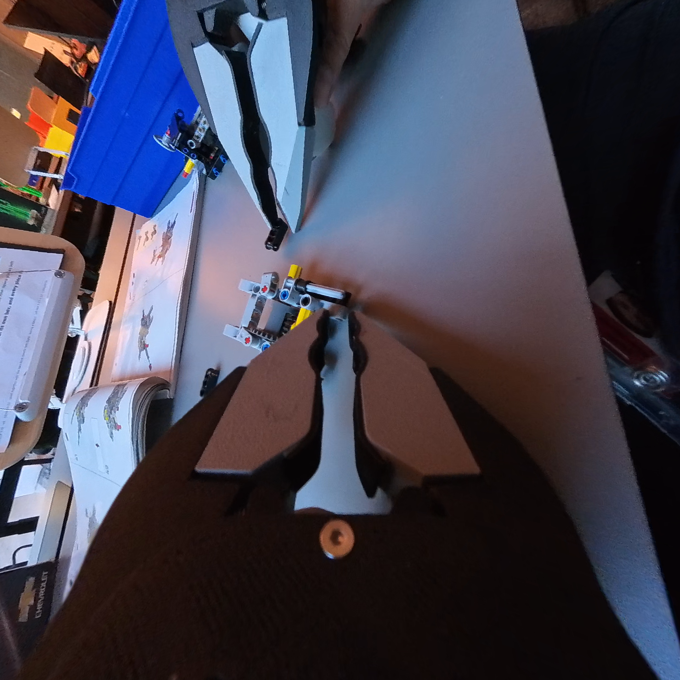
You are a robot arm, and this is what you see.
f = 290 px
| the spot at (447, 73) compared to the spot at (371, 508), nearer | The spot at (371, 508) |
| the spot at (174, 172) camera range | 0.407 metres |
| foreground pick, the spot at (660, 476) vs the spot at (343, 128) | The spot at (660, 476) |
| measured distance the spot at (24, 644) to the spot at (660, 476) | 0.612 metres |
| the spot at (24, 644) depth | 0.332 metres |
